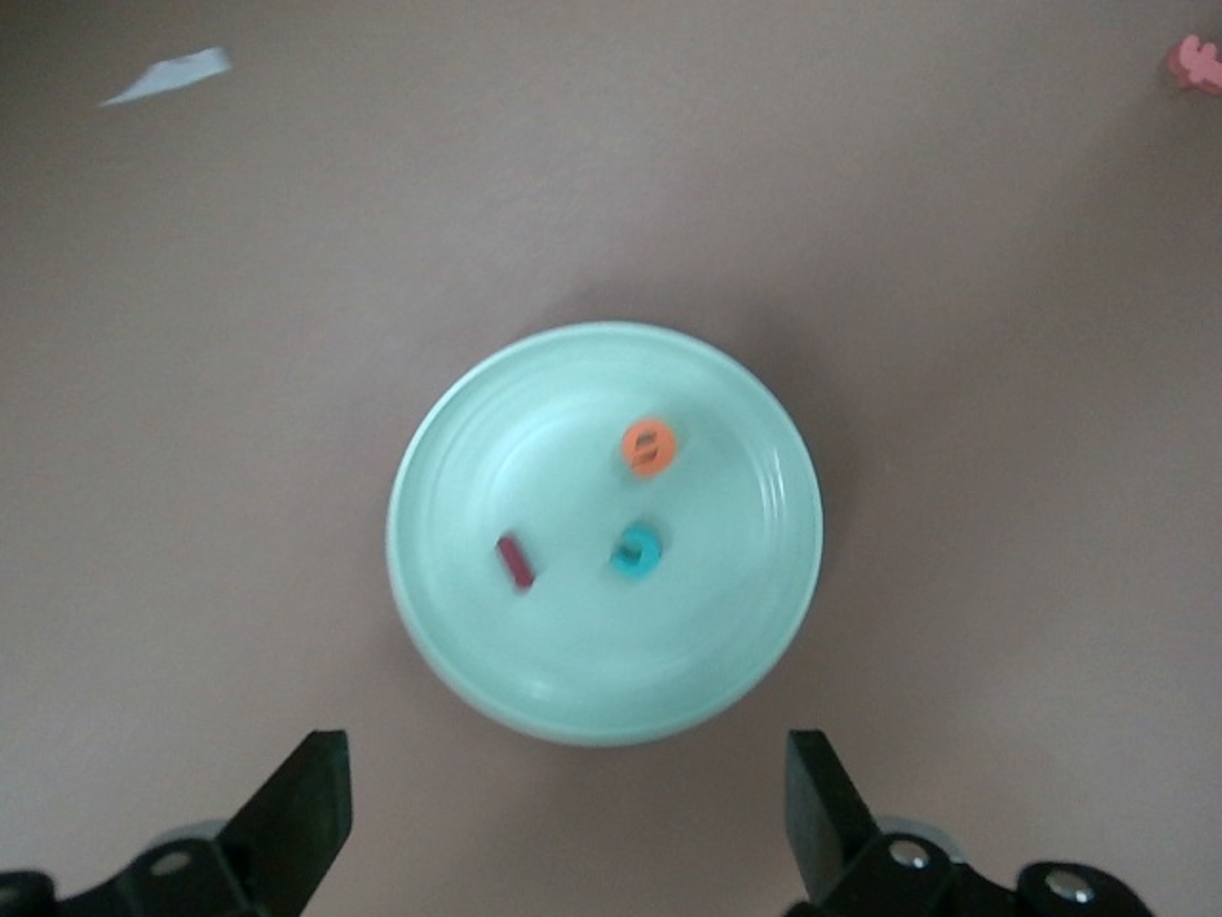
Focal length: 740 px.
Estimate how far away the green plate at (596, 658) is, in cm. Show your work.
Actual span ≈ 19.7 cm
Edge pixels: (388, 533), (821, 533)
Span in pixels = 821 - 388 = 433 px
Depth = focal length · actual span / span in pixels = 740 · 19.7 / 433 = 33.7 cm
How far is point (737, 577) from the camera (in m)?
0.361
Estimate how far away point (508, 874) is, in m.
0.392
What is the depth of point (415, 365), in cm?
33.9
